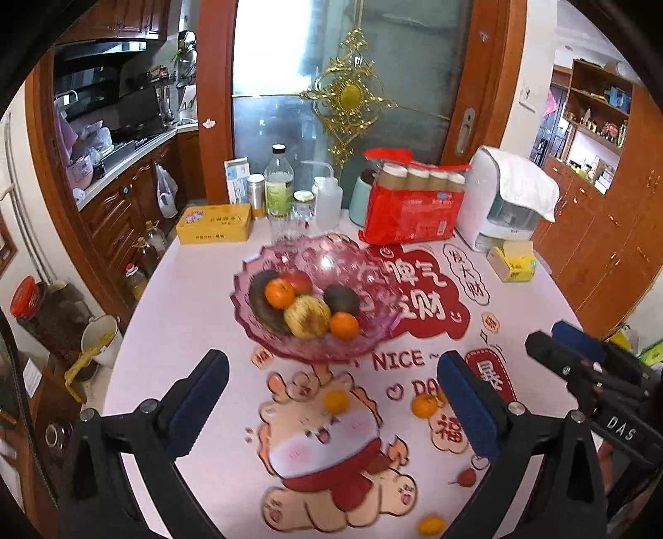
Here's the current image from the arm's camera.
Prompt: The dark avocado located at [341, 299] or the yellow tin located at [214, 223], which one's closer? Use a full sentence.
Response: Of the yellow tin located at [214, 223] and the dark avocado located at [341, 299], the one in front from the camera's view is the dark avocado.

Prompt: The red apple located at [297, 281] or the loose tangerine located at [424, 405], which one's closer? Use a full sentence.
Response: Of the loose tangerine located at [424, 405] and the red apple located at [297, 281], the one in front from the camera's view is the loose tangerine.

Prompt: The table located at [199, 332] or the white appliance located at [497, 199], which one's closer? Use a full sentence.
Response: Of the white appliance located at [497, 199] and the table located at [199, 332], the one in front from the camera's view is the table.

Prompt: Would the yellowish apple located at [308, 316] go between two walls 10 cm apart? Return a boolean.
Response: True

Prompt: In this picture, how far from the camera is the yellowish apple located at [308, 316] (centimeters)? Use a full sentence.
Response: The depth of the yellowish apple located at [308, 316] is 37.3 cm.

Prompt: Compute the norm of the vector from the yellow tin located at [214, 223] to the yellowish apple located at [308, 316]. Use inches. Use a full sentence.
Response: The estimated distance from the yellowish apple located at [308, 316] to the yellow tin located at [214, 223] is 13.6 in.

